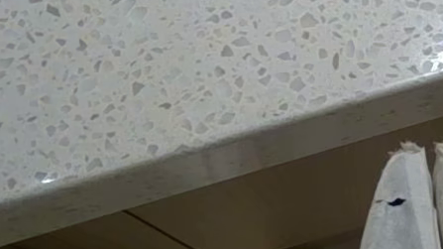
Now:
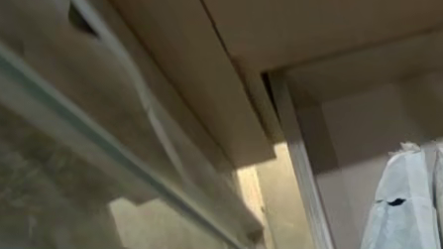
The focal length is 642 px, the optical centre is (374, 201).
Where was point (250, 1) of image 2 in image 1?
[245, 234]
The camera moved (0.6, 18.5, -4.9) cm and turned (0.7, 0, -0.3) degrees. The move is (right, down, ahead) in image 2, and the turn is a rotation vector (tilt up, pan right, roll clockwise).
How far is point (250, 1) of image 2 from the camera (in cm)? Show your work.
Match in image 1: (245, 234)
Lens distortion: small
Corrected for the turn = (245, 234) rotated by (-0.7, 0, 0.3) degrees = (245, 241)
Disparity in y = 241 − 1 = 240 px
Pixels from centre = 241 − 201 = 40 px
Depth = (focal length × move down − pixels from centre × move ahead) ÷ disparity = (642 × 18.5 − 40 × (-4.9)) ÷ 240 = (11877 − (-196)) ÷ 240 = 12073 ÷ 240 = 50.3 cm
